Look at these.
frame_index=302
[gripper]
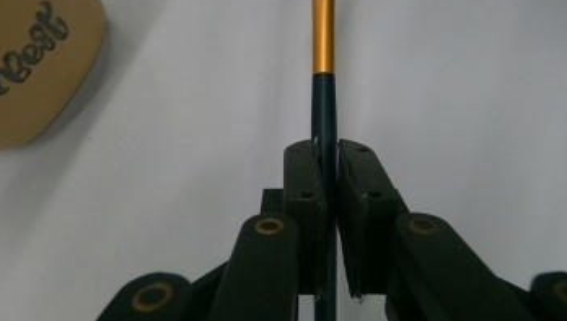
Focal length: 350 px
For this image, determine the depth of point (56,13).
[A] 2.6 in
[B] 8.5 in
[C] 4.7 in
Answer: [C] 4.7 in
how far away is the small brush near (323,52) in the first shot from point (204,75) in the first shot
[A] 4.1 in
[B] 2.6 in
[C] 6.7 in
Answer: [B] 2.6 in
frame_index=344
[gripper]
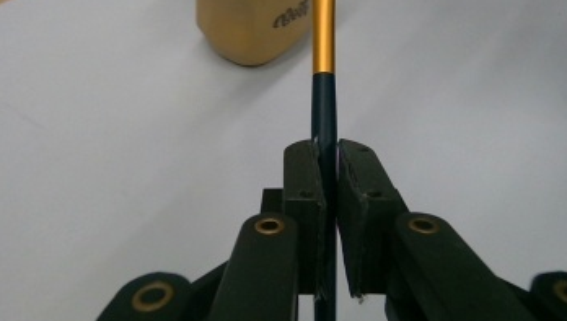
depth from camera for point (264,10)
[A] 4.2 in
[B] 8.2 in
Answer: [B] 8.2 in
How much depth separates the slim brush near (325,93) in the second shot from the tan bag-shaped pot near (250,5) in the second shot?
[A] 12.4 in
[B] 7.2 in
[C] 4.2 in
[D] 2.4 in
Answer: [C] 4.2 in
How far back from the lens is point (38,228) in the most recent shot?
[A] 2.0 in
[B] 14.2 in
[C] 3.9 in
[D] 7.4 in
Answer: [D] 7.4 in
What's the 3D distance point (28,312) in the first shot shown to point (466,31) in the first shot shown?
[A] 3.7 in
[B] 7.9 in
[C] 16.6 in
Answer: [B] 7.9 in
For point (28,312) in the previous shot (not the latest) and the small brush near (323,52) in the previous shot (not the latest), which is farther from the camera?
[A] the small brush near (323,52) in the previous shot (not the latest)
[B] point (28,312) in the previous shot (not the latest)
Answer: [B] point (28,312) in the previous shot (not the latest)
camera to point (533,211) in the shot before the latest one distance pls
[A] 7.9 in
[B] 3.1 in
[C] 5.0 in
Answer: [C] 5.0 in
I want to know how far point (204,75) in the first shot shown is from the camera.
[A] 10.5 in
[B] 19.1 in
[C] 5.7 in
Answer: [C] 5.7 in
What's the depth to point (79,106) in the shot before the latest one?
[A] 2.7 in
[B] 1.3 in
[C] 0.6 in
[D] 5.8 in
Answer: [D] 5.8 in
